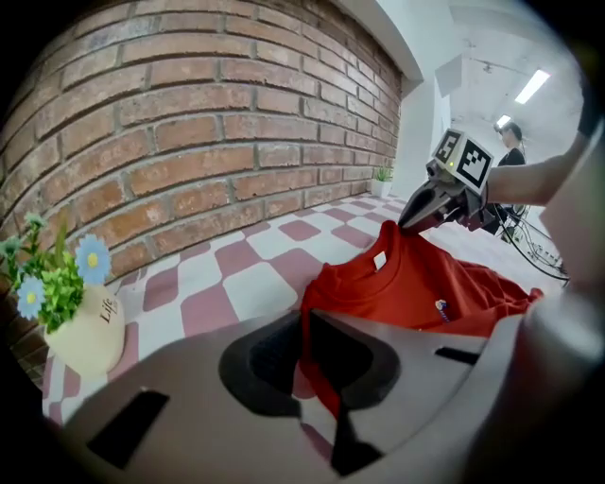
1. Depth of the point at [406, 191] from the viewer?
0.731 m
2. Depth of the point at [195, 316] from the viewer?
0.134 m
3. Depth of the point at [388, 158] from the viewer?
0.640 m
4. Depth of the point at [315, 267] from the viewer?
0.211 m
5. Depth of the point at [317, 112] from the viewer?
0.291 m
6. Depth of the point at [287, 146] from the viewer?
0.292 m
